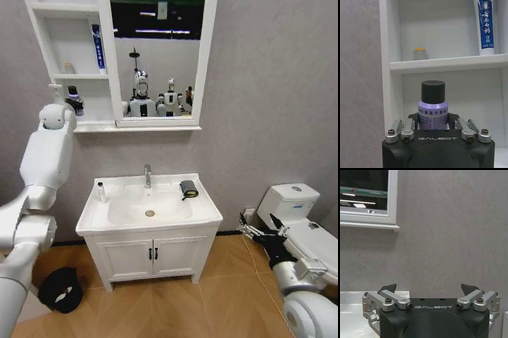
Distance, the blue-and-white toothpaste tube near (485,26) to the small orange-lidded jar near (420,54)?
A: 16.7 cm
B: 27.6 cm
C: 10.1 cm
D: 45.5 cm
A

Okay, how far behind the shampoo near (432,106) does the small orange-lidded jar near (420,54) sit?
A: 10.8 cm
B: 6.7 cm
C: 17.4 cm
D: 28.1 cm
C

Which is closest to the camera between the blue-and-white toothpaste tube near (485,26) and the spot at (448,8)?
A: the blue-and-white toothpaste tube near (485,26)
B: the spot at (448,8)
A

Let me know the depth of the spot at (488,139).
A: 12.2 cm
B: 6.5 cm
A

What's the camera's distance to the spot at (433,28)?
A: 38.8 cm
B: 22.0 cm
A

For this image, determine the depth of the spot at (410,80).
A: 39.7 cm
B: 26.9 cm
A

